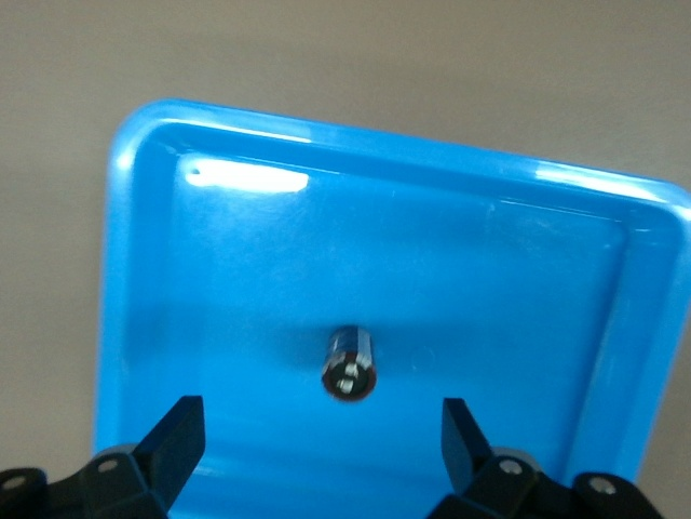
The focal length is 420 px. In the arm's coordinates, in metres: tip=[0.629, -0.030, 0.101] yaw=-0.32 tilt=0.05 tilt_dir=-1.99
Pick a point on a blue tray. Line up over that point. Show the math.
Blue tray: at (516, 285)
Where the gripper would land: (329, 367)
Gap right in the image ≈ 0.116 m
Gap up in the image ≈ 0.032 m
Image right, in the arm's axes = (cos(yaw), sin(yaw)) = (cos(-0.32), sin(-0.32)) = (0.949, -0.315)
Image up, in the arm's axes = (-sin(yaw), cos(yaw)) = (0.315, 0.949)
Move = gap right × image right + gap up × image up = 0.116 × (0.949, -0.315) + 0.032 × (0.315, 0.949) = (0.120, -0.006) m
New position = tip + move = (0.629, -0.030) + (0.120, -0.006) = (0.749, -0.036) m
Distance to move = √(0.120² + (-0.006)²) = 0.120 m
Already lined up (within 0.02 m)? 0.120 ≥ 0.02, so no
